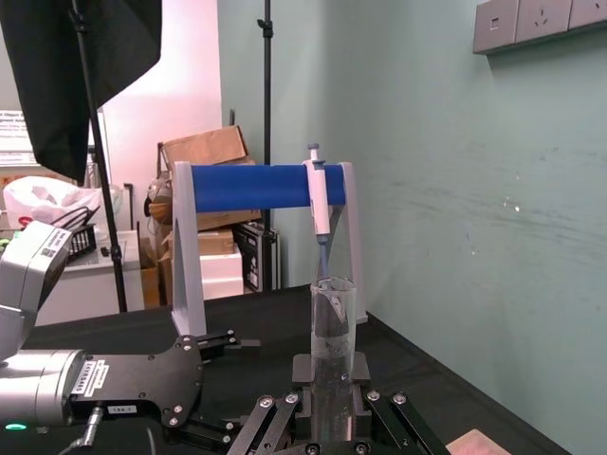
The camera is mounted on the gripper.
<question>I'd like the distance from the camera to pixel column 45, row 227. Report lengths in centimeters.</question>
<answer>22.7</answer>
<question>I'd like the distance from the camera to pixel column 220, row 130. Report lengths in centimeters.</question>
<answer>172.9</answer>
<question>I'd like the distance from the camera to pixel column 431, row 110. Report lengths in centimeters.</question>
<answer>87.6</answer>
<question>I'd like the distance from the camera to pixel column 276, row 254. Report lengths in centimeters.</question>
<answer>175.4</answer>
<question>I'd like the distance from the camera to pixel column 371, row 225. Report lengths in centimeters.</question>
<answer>113.9</answer>
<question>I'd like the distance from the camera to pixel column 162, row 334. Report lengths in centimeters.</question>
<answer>60.2</answer>
